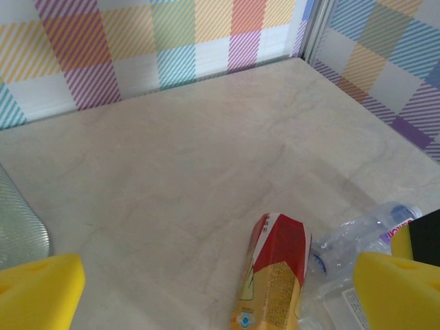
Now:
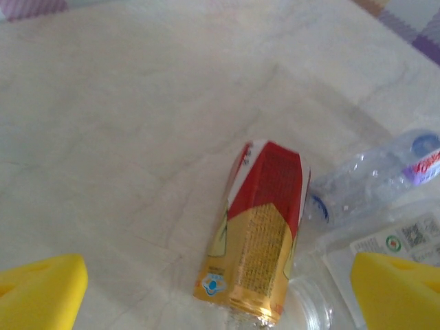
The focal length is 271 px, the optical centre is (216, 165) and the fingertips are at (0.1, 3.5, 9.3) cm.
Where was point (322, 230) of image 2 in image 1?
[322, 281]
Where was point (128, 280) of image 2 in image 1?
[178, 318]
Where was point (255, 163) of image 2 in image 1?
[271, 230]
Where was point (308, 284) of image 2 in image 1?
[313, 323]
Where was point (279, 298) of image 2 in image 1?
out of view
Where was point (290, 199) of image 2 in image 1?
[297, 257]
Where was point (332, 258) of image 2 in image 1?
[330, 304]
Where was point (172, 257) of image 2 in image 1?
[209, 301]
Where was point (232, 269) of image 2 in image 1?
[258, 309]
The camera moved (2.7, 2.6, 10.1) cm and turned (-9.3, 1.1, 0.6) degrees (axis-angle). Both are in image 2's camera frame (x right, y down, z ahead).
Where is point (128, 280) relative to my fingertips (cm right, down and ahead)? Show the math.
Same point in image 1: (178, 318)
Lens distortion: small
Without the rotation = (178, 318) rotated by (9.3, -1.1, -0.6) degrees = (177, 265)
Shift in x = 177 - 128 = 49 px
Pixels from centre = 177 - 216 = -39 px
Depth = (focal length * move right - pixels from centre * move ahead) / shift = (271 * 2.7 - (-39) * 10.1) / 49 = (731.7 - (-393.9)) / 49 = 1125.6 / 49 = 23.0 cm
Right of the camera = (x - centre x) * depth / focal length = (128 - 216) * 23.0 / 271 = -7.5 cm
Down from the camera = (y - centre y) * depth / focal length = (280 - 165) * 23.0 / 271 = 9.8 cm
Offset = (right, down, depth) - fingertips = (-7.5, 9.8, 23.0) - (0.1, 3.5, 9.3) = (-7.6, 6.3, 13.7) cm
Would closing now pinch that exact spot? no
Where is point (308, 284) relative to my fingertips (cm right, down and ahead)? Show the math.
Same point in image 1: (313, 323)
Lens distortion: small, but the parallax is too slight for a reliable depth
Estimated depth ≈ 20.6 cm
Right of the camera = (x - centre x) * depth / focal length = (308 - 216) * 20.6 / 271 = 7.0 cm
Down from the camera = (y - centre y) * depth / focal length = (284 - 165) * 20.6 / 271 = 9.0 cm
Offset = (right, down, depth) - fingertips = (7.0, 9.0, 20.6) - (0.1, 3.5, 9.3) = (6.9, 5.5, 11.3) cm
Would closing now pinch that exact spot? no
